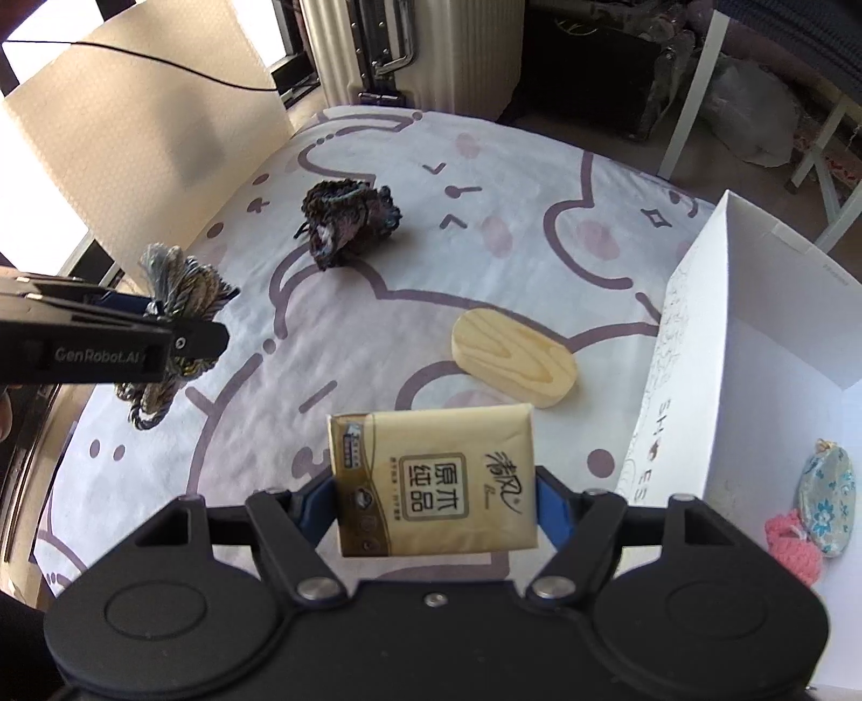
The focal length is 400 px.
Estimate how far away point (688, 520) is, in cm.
7.5
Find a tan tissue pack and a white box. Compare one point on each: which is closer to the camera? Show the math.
Tan tissue pack: pixel (438, 480), depth: about 11.9 cm
White box: pixel (755, 373), depth: about 27.6 cm
Compare the depths: 11.9 < 27.6
Answer: tan tissue pack
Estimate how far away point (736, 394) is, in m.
0.27
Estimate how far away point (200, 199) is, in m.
0.39
